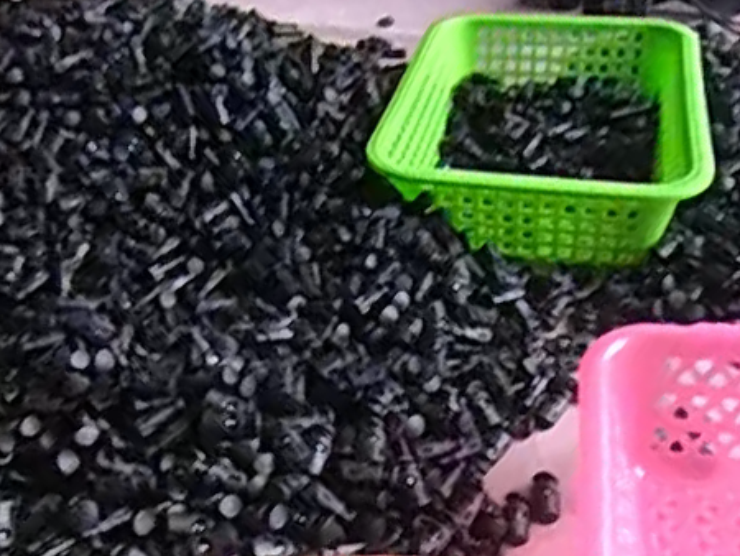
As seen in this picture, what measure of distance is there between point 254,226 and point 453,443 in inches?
8.83

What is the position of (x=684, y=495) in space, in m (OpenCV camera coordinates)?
(0.158, 0.109, 0.459)

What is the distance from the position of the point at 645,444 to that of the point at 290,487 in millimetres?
184

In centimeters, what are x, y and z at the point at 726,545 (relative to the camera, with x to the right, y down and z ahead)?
(16.9, 12.7, 43.6)

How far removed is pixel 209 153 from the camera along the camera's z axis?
653 millimetres

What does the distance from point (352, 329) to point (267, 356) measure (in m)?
0.059

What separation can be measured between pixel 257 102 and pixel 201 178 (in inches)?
3.03

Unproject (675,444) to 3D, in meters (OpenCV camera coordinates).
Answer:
(0.157, 0.086, 0.472)

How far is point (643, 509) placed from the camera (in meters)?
0.455

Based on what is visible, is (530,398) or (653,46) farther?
(653,46)

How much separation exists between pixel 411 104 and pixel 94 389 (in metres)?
0.352

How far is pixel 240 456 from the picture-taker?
440 millimetres

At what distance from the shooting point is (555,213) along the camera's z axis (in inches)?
23.72

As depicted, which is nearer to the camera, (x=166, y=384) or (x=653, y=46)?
(x=166, y=384)

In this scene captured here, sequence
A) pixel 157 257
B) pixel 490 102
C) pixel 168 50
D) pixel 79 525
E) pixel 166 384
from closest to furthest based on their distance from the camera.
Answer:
pixel 79 525
pixel 166 384
pixel 157 257
pixel 168 50
pixel 490 102

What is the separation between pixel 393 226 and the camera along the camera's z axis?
0.592 m

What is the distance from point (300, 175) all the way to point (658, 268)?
0.250m

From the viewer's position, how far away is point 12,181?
1.965ft

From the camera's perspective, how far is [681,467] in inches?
18.47

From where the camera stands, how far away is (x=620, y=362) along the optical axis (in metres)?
0.445

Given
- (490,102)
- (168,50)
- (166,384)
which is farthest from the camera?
(490,102)

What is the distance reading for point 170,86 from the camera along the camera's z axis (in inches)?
26.47
